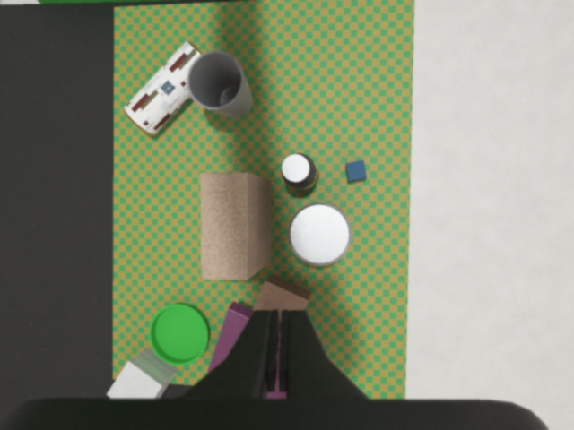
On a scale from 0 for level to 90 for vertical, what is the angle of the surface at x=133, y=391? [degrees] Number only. 0
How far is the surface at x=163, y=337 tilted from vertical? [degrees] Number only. 90
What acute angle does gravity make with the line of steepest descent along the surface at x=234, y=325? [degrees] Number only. 65
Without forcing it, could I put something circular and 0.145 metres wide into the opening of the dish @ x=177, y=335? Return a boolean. false
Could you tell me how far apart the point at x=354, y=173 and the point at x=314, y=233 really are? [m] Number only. 0.124
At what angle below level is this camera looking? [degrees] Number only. 83
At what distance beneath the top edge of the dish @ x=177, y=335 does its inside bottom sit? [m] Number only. 0.014
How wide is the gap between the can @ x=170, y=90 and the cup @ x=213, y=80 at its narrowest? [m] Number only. 0.015
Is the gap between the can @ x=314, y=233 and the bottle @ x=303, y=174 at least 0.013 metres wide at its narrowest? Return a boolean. true
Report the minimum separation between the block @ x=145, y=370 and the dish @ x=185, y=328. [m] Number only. 0.006
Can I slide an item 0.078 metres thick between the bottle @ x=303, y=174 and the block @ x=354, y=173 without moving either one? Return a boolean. false
